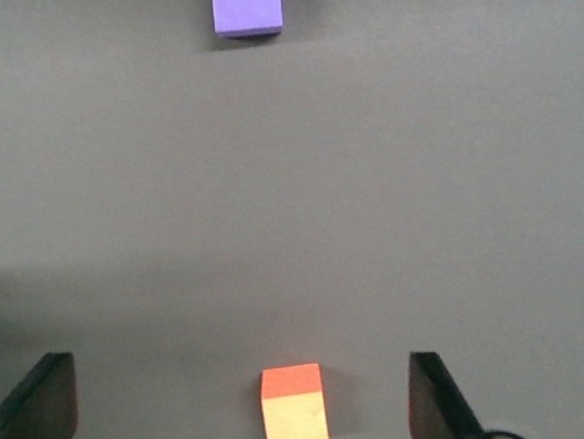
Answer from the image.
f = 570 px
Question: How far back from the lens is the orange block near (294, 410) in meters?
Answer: Close to 0.580 meters.

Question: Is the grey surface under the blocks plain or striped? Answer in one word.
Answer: Plain

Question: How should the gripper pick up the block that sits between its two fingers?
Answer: Line the fingers up with two opposite sides of the block, then close them gently and lift straight up.

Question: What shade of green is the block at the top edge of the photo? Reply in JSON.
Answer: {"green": false, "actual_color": "purple"}

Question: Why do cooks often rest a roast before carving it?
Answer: Resting helps the meat hold on to its juices when it is cut.

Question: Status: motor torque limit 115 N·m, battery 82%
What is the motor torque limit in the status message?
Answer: 115 N·m

